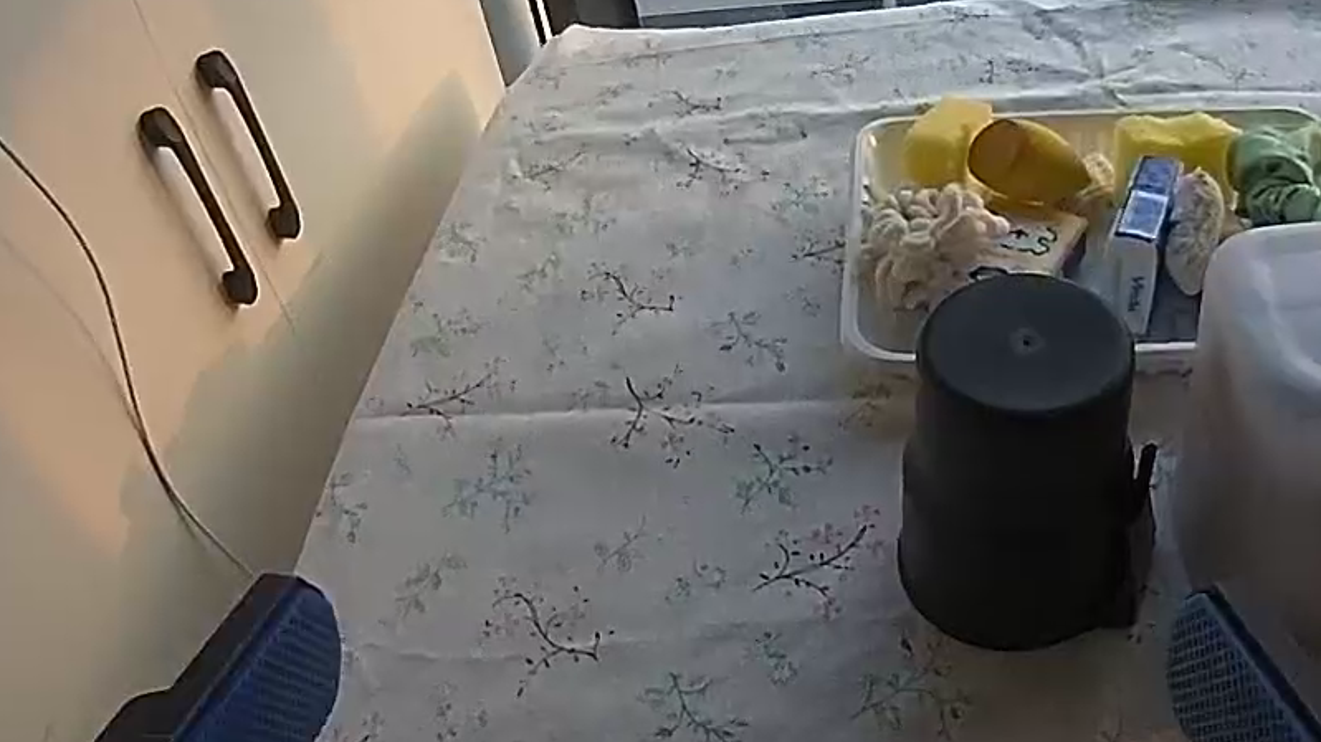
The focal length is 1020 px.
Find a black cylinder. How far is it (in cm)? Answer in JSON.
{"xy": [1022, 478], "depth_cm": 29.7}
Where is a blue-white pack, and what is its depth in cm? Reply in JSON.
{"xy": [1141, 242], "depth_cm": 42.2}
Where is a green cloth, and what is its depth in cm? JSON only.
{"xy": [1287, 175], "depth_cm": 44.7}
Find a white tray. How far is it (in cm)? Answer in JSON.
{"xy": [865, 304], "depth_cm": 45.6}
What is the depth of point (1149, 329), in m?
0.439
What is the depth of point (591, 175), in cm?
62.4
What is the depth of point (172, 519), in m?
0.474
